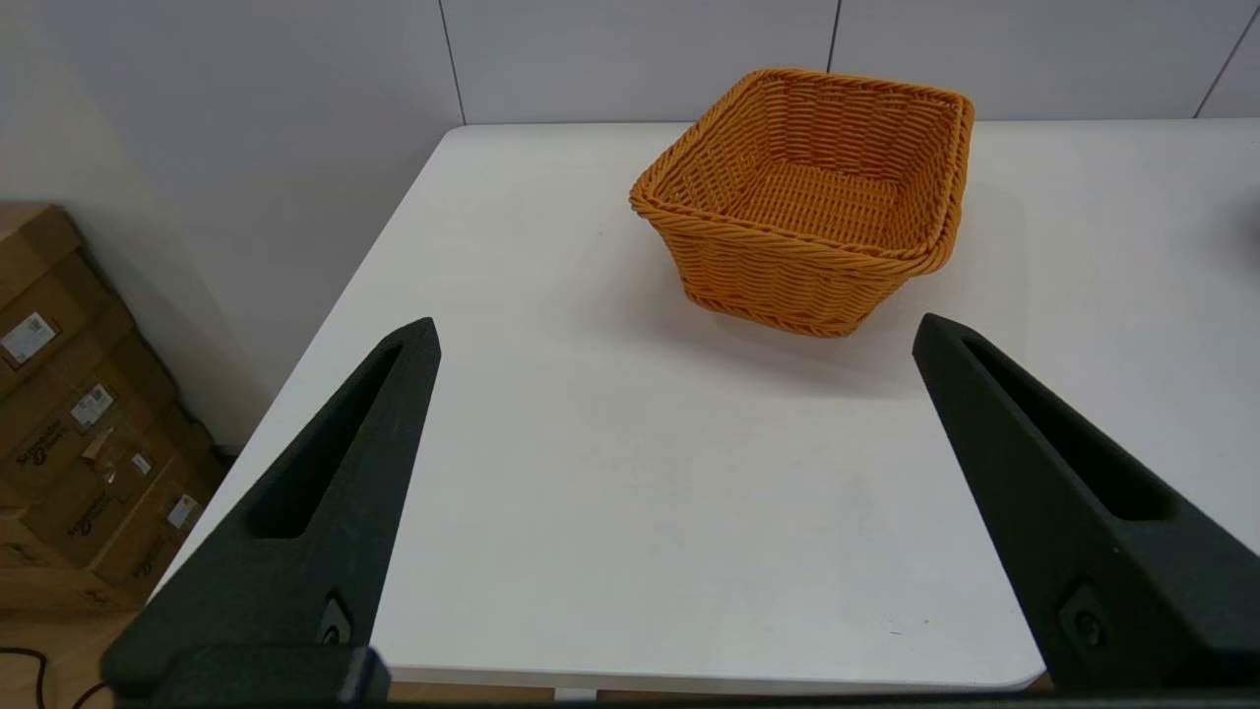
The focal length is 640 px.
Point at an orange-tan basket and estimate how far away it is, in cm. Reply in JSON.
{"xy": [807, 196], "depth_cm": 55.7}
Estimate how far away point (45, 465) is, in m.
0.752
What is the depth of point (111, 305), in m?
0.824
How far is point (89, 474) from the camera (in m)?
0.811
